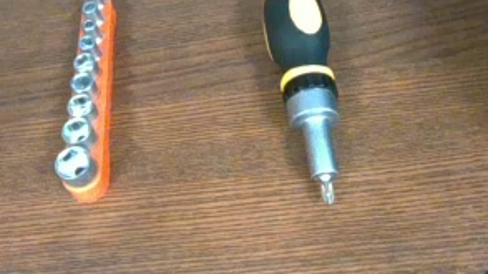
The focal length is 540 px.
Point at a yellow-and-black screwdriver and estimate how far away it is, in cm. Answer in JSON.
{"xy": [294, 15], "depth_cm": 24.8}
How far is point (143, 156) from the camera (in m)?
0.25
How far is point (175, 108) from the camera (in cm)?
26.3
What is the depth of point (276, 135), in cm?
24.8
